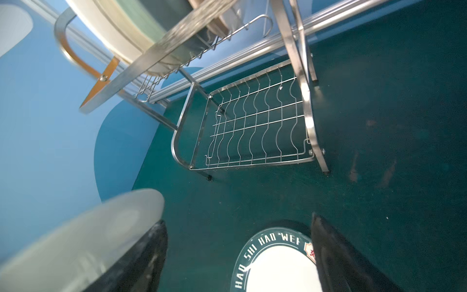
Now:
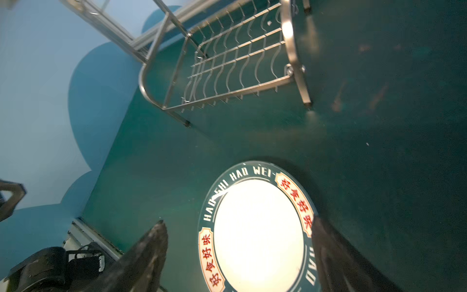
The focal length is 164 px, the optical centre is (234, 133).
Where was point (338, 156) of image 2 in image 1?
[361, 228]
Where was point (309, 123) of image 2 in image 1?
[329, 191]
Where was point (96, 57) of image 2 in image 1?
[122, 110]
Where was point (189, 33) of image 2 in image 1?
[210, 96]
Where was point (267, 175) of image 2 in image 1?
[296, 243]
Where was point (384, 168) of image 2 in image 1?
[407, 244]
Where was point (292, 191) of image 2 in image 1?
hidden
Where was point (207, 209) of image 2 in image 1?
[238, 275]
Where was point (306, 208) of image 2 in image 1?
hidden
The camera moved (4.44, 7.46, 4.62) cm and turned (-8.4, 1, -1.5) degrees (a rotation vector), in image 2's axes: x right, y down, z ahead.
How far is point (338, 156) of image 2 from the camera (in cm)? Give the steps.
Same point in image 1: (361, 228)
Lens distortion: small, but non-square pixels can throw off triangulation
Estimated depth ~ 23.4 cm
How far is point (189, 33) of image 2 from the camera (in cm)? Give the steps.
Same point in image 1: (210, 96)
Lens distortion: small, but non-square pixels can throw off triangulation
Estimated depth ~ 47.1 cm
